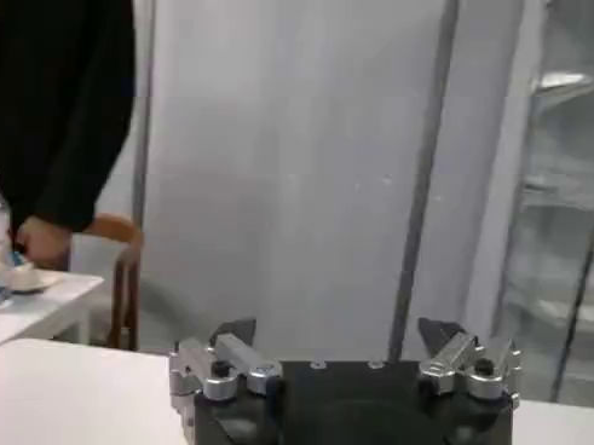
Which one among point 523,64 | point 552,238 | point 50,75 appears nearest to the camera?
point 50,75

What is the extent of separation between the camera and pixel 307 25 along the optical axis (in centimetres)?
170.1

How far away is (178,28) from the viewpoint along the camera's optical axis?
5.667 feet

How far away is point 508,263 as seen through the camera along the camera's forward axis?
145.3 centimetres

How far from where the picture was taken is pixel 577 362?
1515mm

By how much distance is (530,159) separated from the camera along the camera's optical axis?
141.2cm

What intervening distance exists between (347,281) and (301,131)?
70.3 centimetres

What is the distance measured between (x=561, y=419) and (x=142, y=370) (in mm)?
576

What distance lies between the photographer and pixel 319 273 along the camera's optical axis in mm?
1821

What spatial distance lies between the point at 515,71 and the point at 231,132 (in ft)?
4.023

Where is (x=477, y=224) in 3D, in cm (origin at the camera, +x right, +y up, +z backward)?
(81.1, -0.8, -175.6)

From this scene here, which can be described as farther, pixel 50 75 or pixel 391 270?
pixel 391 270

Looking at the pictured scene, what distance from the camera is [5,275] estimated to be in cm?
68.2

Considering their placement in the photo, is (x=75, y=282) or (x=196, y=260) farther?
(x=196, y=260)

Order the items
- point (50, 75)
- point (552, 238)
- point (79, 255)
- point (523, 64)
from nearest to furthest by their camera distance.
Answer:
point (50, 75)
point (552, 238)
point (523, 64)
point (79, 255)

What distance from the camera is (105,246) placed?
185.5cm

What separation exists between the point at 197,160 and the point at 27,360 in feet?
4.390

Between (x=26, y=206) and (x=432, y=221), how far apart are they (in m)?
1.487

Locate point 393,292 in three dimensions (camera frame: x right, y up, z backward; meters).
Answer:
(0.446, -0.320, -1.816)

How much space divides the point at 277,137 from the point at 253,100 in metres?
0.186

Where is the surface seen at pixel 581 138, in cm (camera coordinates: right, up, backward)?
(83.9, 24.8, -113.4)

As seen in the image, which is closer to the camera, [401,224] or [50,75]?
[50,75]

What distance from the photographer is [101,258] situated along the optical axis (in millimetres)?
1861
